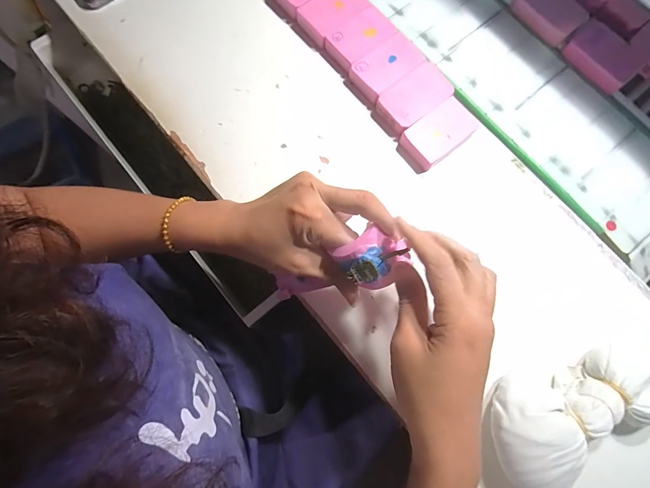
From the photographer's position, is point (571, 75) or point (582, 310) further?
point (571, 75)

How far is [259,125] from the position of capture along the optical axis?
0.357 m

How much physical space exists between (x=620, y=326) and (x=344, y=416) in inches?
11.53

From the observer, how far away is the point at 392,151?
1.159 feet

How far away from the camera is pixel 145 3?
0.389 metres

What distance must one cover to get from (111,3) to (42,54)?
127mm

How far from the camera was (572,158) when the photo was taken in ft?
1.125

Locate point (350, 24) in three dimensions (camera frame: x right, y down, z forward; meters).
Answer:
(0.027, -0.231, 0.361)

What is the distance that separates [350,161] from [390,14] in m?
0.176

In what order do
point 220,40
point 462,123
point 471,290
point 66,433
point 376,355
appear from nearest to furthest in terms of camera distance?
point 66,433 < point 471,290 < point 376,355 < point 462,123 < point 220,40

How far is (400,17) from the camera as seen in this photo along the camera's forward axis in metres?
0.376

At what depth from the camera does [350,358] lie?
31.2cm

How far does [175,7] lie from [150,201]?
246 mm

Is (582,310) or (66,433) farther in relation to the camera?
(582,310)

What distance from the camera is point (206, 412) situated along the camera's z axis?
0.822ft

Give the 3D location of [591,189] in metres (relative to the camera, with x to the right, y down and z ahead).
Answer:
(0.263, -0.054, 0.338)

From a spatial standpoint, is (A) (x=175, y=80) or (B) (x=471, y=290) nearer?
(B) (x=471, y=290)

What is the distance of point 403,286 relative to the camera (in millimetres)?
246

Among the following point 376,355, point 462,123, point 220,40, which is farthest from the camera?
point 220,40

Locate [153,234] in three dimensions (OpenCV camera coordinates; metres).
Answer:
(-0.141, -0.008, 0.283)

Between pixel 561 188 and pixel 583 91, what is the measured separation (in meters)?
0.117

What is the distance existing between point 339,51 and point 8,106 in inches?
55.16

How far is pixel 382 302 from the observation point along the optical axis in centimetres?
32.0
